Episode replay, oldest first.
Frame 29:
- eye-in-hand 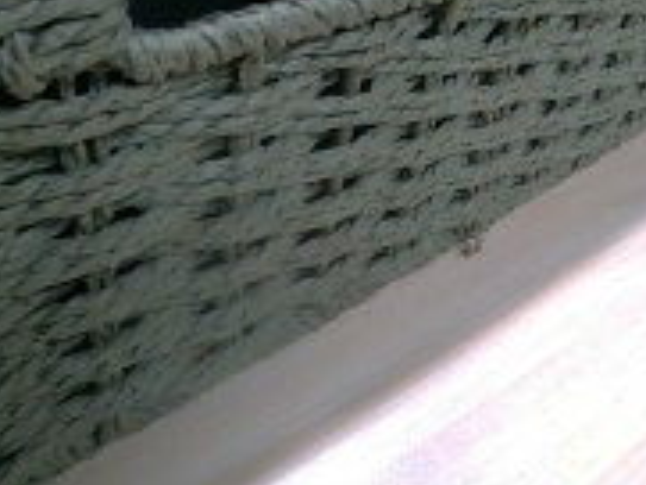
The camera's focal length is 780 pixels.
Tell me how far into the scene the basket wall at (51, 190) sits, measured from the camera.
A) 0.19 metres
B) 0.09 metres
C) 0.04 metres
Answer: B
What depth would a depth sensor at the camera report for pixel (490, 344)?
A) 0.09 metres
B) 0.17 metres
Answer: B
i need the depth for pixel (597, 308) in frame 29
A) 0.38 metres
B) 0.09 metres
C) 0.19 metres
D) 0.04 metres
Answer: C
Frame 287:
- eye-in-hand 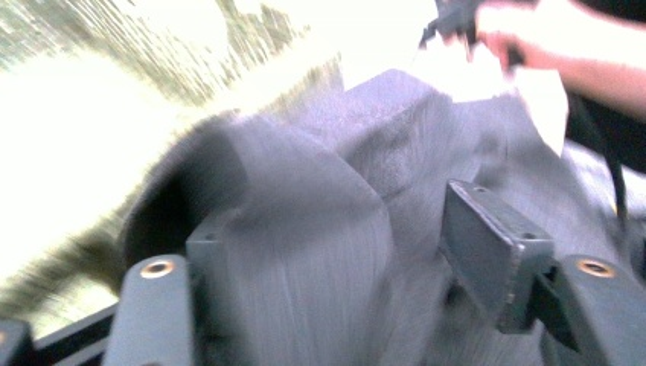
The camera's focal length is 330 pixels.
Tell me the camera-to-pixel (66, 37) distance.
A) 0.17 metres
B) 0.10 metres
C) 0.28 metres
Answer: C
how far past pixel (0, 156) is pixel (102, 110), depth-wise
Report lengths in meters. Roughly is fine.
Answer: 0.04 metres
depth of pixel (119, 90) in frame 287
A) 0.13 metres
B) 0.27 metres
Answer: B
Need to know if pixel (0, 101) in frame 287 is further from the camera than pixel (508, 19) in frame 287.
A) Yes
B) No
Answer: B
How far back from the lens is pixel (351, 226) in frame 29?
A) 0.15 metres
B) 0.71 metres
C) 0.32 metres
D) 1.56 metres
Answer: A
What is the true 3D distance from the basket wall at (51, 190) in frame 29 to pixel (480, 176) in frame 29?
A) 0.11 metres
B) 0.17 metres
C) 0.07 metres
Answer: A
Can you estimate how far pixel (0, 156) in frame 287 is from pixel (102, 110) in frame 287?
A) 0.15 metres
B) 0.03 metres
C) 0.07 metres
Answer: C
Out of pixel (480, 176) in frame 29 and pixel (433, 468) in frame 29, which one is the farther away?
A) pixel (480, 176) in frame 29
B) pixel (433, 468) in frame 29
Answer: A
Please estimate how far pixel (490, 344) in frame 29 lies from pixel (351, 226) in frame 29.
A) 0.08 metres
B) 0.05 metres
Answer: B
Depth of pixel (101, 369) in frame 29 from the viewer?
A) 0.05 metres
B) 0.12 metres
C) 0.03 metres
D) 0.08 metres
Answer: B
